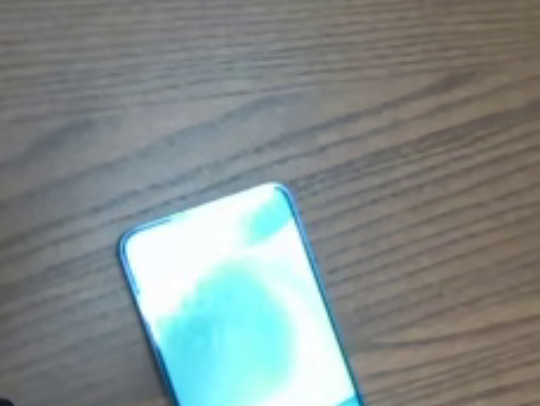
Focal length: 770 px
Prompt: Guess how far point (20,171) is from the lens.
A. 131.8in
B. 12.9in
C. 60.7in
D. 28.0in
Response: B

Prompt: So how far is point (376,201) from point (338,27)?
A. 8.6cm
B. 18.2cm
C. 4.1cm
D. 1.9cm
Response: A

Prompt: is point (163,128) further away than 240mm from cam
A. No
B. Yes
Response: B

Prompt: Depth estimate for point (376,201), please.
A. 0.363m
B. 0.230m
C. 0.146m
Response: A

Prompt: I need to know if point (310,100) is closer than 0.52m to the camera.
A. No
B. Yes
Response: B

